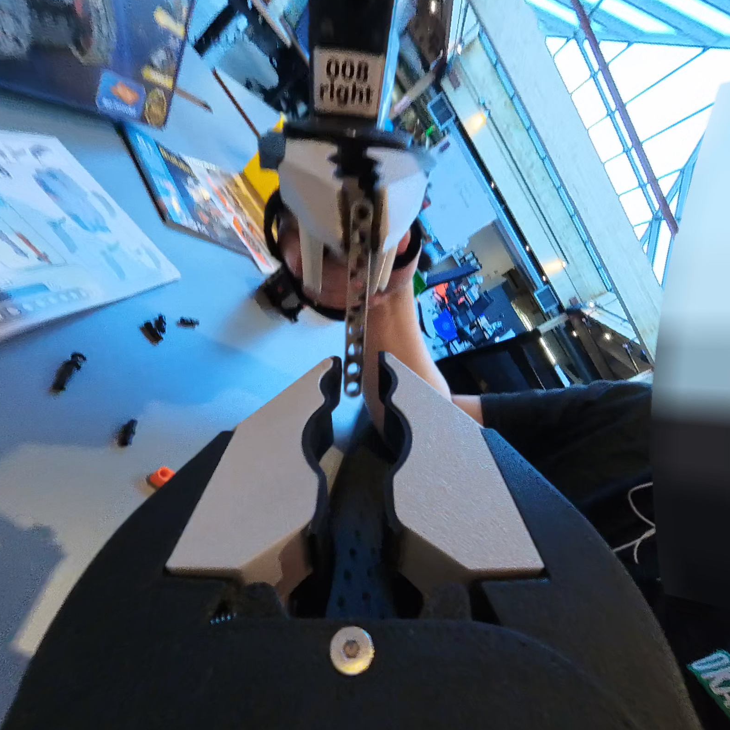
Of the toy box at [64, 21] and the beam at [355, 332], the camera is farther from the toy box.
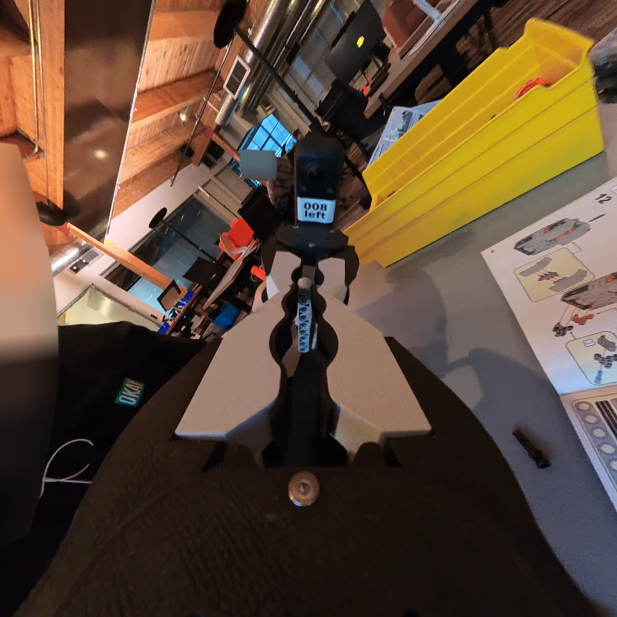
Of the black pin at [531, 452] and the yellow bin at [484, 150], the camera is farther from the yellow bin.
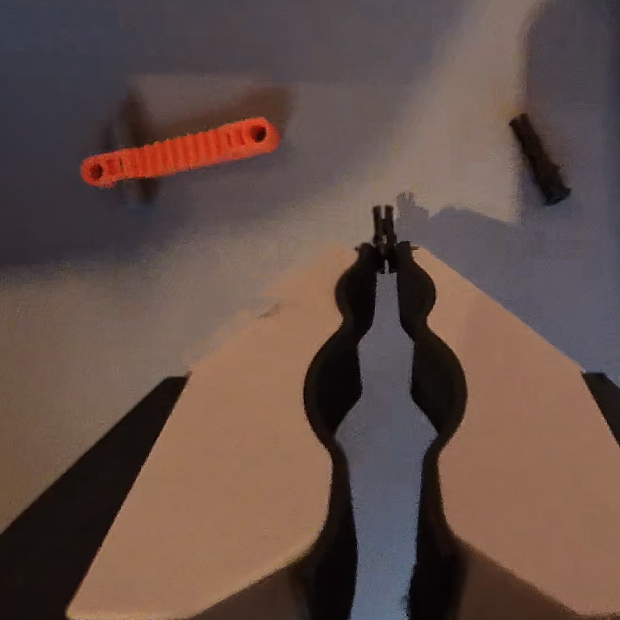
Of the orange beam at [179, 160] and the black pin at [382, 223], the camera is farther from the orange beam.
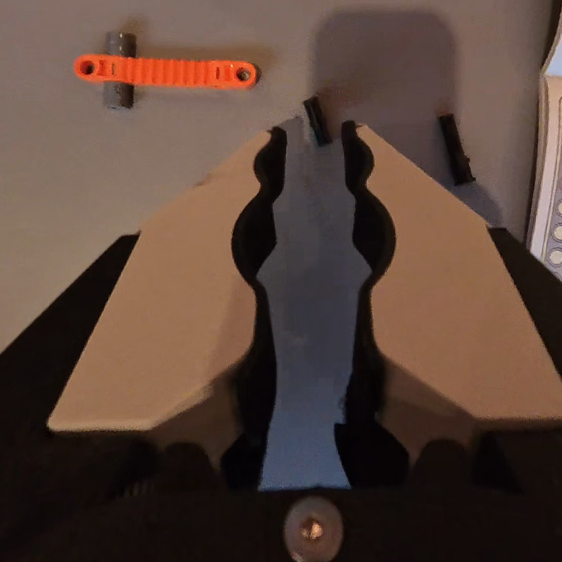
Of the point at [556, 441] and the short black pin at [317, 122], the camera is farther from the short black pin at [317, 122].
